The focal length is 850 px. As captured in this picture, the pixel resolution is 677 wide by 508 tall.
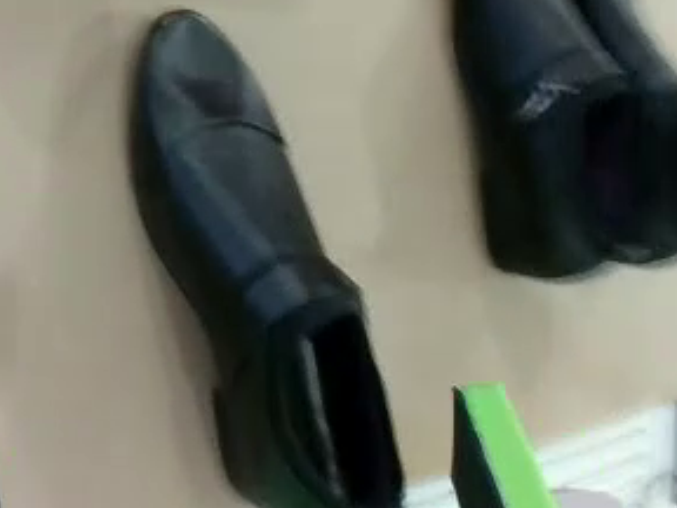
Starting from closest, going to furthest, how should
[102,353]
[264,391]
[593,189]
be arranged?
1. [264,391]
2. [102,353]
3. [593,189]

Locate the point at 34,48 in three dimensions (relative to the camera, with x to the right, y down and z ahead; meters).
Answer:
(-0.149, -0.101, 0.394)

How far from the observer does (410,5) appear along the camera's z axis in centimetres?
54.4

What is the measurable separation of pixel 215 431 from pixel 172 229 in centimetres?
12.2

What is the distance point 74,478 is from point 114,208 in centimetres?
14.1

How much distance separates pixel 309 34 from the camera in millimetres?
495

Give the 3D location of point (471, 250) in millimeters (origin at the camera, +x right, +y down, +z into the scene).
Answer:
(91, -2, 577)

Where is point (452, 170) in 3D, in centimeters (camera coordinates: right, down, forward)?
(7.7, -5.5, 56.6)

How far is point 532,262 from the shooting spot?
0.558 metres

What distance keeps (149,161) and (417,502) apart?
1.475ft

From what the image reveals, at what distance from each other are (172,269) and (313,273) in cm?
8.0

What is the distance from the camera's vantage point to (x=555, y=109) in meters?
0.518

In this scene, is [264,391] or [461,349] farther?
[461,349]

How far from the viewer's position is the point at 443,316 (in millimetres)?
561

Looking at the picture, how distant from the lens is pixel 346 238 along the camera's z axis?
0.512m

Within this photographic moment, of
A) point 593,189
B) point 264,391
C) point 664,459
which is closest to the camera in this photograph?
point 264,391

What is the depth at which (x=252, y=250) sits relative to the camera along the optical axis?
39.2cm

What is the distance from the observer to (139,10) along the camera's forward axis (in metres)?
0.429

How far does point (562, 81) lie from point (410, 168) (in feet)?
0.368

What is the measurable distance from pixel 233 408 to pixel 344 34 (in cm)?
23.8

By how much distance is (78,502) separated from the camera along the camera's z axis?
0.412m

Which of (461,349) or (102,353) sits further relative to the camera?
(461,349)

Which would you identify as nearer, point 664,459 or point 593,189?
point 593,189
